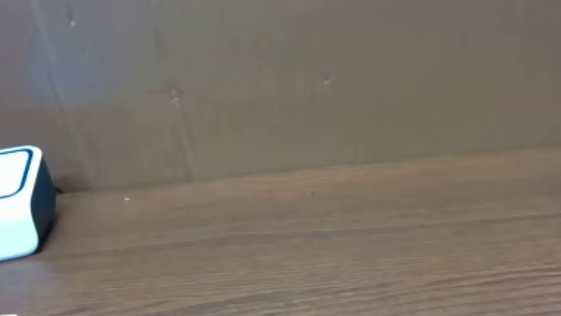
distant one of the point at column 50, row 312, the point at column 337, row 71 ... point at column 337, row 71
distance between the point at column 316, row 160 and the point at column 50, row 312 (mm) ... 366
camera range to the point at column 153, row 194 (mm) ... 639
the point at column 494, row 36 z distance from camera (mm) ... 581
